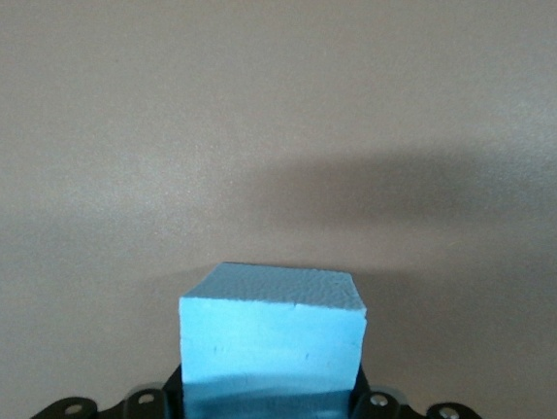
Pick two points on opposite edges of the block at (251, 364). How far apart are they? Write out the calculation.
Physical size: about 5.2 cm
Opposite edges: (181, 364), (358, 365)
Size in pixels = sqrt((358 - 181)^2 + (365 - 364)^2) = 177 px
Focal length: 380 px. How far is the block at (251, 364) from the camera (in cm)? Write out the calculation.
Depth = focal length * physical size / size in pixels = 380 * 5.2 / 177 = 11.2 cm
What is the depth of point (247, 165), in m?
0.164
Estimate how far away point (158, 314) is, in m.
0.173
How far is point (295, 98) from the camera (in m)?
0.160
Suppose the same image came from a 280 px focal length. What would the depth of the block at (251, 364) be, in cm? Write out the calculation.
Depth = focal length * physical size / size in pixels = 280 * 5.2 / 177 = 8.2 cm
